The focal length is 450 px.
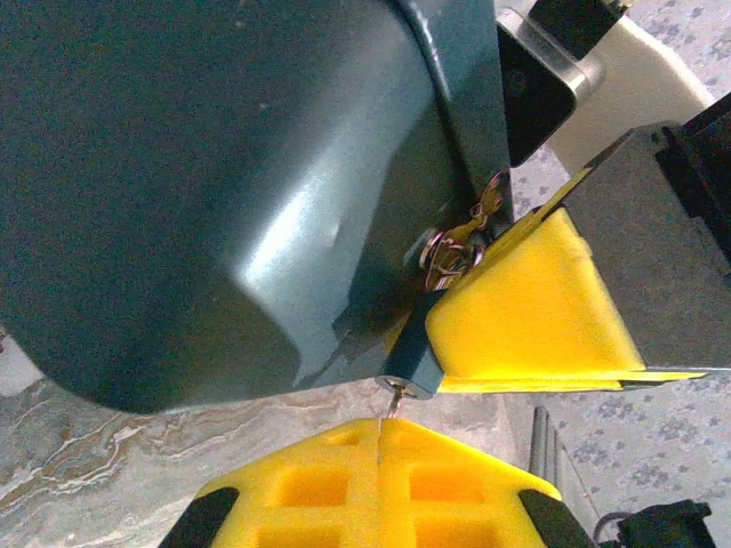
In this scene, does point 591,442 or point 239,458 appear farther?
point 591,442

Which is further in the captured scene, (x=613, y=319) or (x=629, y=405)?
(x=629, y=405)

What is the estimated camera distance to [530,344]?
78 millimetres

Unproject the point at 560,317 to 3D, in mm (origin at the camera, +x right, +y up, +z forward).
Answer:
(33, -7, 74)

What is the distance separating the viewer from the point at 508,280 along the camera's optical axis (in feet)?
0.252

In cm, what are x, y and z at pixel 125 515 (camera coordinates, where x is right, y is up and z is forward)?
(-7.6, -7.7, 14.1)

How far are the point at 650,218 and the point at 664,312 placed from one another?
16 mm

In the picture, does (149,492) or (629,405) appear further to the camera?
(629,405)

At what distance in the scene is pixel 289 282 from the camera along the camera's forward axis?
65 millimetres

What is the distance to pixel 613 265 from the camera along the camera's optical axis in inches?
2.81

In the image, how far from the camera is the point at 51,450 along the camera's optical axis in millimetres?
132

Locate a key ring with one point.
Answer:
(451, 254)

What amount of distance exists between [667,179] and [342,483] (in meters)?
0.077

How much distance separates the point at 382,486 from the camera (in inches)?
2.52

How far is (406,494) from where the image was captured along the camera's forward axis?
0.063 m

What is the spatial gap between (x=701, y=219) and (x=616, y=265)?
2.4 centimetres

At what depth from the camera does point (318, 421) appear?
24.2 cm

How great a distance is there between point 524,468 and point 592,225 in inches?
20.86
